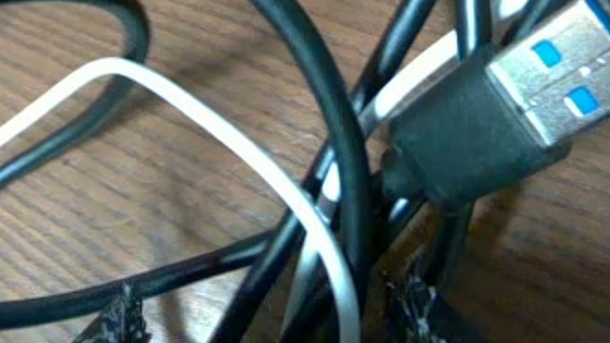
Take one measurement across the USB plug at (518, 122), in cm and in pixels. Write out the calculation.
True size ≈ 1.7 cm
Edges: (474, 57), (548, 165)
Apparent size = sqrt((548 - 474)^2 + (165 - 57)^2) = 131 px
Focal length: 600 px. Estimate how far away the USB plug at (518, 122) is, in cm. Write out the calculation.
Distance from the camera = focal length * true size / apparent size = 600 * 1.7 / 131 = 7.8 cm
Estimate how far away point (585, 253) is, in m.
0.10
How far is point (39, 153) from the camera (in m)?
0.14
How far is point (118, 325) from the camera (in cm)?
8.7
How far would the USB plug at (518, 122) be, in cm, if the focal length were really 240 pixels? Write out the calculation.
Distance from the camera = focal length * true size / apparent size = 240 * 1.7 / 131 = 3.1 cm
